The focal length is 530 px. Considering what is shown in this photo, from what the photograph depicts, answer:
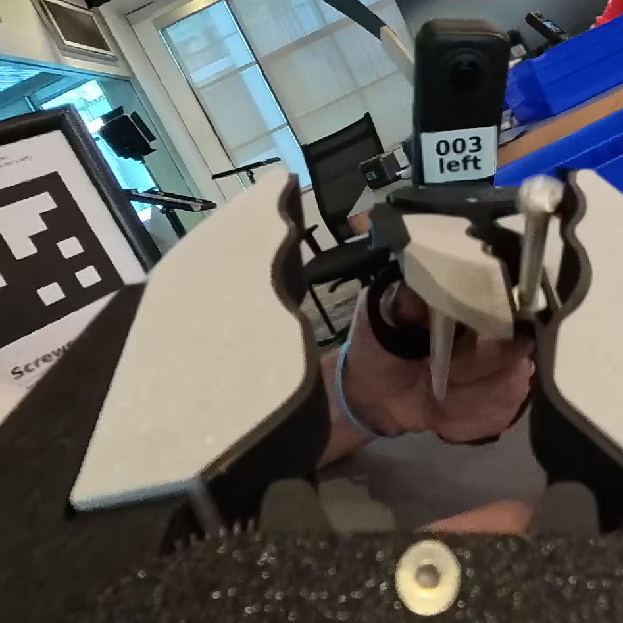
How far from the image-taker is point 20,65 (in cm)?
381.6

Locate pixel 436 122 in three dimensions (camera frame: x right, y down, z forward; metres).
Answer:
(0.062, -0.094, 0.245)

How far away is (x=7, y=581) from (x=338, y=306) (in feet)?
11.755

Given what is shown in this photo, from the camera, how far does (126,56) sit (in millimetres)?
4697

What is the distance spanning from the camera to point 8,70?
405.8cm

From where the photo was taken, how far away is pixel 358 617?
0.053 metres

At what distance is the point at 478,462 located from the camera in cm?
31.2

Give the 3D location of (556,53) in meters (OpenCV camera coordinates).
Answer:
(0.384, -0.405, 0.718)

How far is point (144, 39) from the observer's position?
479.6 centimetres

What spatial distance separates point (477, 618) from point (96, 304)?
0.674 meters

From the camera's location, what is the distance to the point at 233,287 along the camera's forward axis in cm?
9.4

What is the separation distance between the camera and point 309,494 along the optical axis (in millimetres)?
66

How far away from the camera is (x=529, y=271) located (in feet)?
0.432

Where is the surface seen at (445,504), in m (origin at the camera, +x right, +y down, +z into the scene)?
(0.076, 0.101, 0.300)
